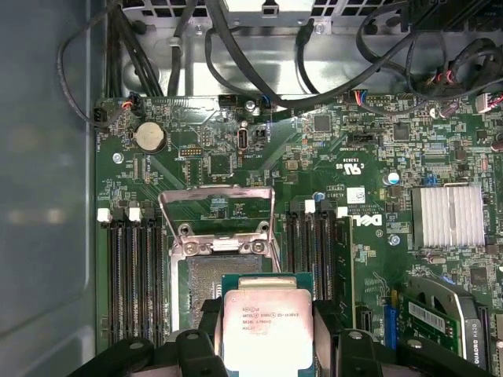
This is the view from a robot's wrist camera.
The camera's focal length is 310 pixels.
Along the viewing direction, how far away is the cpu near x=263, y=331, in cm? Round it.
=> around 14 centimeters
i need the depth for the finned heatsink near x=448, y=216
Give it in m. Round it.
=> around 0.22 meters
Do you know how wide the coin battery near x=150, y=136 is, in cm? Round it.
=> around 2 centimeters
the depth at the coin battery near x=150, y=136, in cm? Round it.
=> around 22 centimeters
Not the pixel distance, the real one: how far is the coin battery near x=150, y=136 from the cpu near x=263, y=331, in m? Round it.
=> around 0.15 meters
